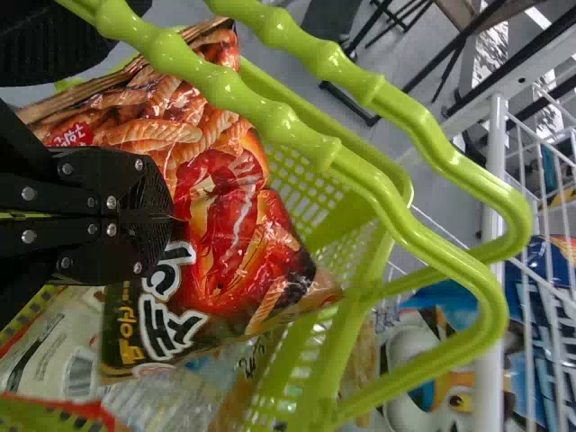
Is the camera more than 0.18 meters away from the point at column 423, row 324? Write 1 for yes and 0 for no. 1
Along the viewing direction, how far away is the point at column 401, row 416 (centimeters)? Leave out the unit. 33.3
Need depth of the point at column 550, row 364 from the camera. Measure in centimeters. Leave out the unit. 28.7
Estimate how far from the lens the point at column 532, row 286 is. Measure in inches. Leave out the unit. 12.7
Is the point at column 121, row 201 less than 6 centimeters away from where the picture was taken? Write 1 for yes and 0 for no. 0
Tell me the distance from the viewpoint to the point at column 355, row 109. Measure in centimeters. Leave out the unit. 174.5
